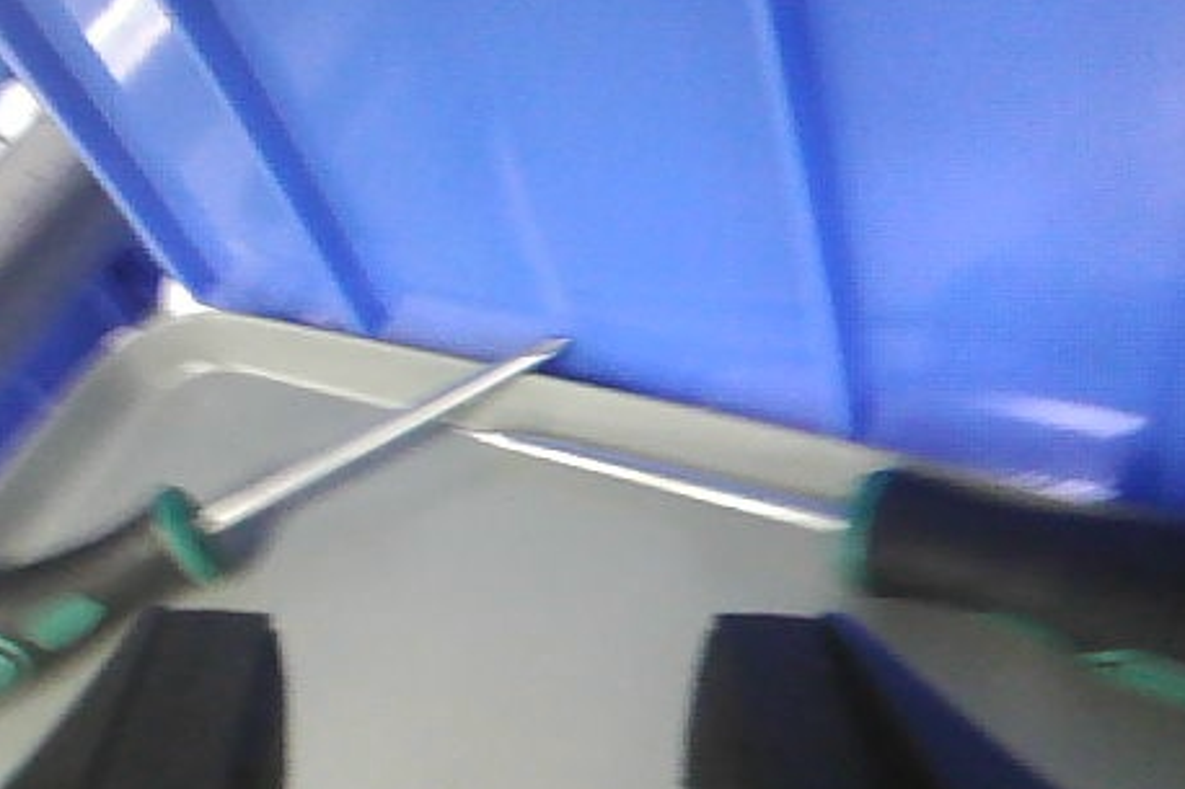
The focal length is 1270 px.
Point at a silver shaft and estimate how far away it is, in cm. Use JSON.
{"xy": [319, 469], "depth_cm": 33.1}
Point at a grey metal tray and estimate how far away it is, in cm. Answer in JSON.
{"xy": [490, 611], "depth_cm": 29.7}
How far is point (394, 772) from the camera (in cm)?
27.8
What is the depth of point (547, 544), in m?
0.303
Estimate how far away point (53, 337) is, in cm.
45.9
